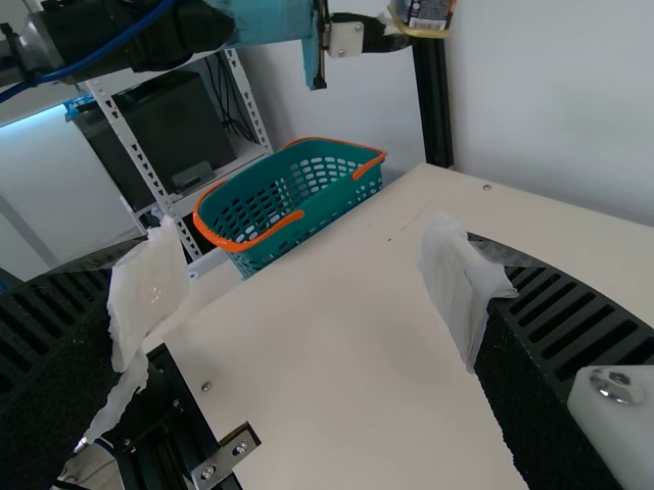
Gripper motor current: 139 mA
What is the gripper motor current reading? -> 139 mA
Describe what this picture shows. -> Two dark gripper fingers with whitish material on their tips reach over a pale tabletop, with a teal and orange basket, a white metal shelf and part of another robot arm beyond.
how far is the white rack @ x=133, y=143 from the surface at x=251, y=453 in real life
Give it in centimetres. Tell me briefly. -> Roughly 95.1 cm in a straight line.
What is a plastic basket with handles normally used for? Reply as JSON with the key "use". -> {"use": "holding and carrying items"}
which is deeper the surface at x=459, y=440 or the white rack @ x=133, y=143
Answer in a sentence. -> I'd go with the white rack @ x=133, y=143.
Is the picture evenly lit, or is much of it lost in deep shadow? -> It is fairly evenly lit, with the tabletop and walls clearly visible.
